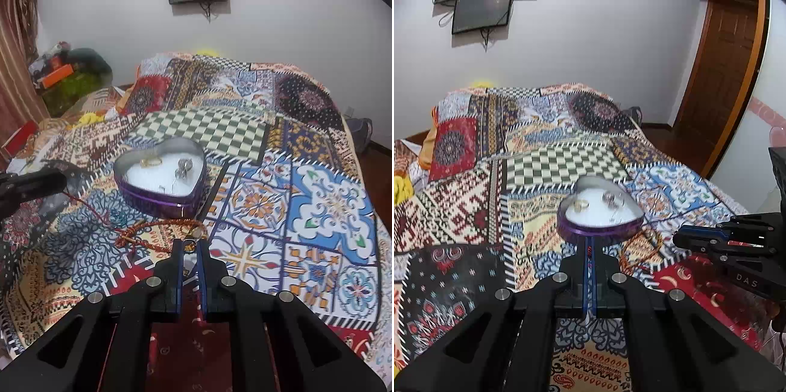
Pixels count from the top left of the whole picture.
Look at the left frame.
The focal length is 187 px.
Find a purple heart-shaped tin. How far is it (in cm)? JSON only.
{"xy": [162, 199], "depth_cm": 15.8}
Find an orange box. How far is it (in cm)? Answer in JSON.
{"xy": [57, 76], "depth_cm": 97.7}
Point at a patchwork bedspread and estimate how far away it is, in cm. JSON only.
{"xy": [313, 196], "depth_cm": 18.2}
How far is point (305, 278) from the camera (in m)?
0.115
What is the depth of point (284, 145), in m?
0.242
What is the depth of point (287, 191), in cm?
18.9
